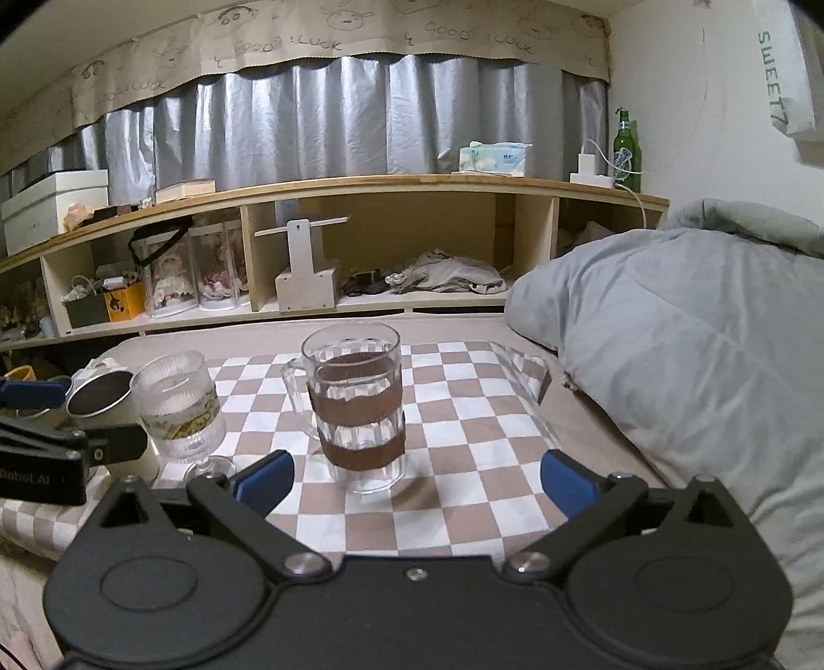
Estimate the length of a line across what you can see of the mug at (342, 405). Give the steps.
Actual size ≈ 13.9 cm
Edge pixels: (338, 325), (348, 491)
Size in pixels = √((348 - 338)² + (491 - 325)²) = 166 px
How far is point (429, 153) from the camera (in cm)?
97.4
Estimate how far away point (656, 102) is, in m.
0.719
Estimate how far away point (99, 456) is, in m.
0.126
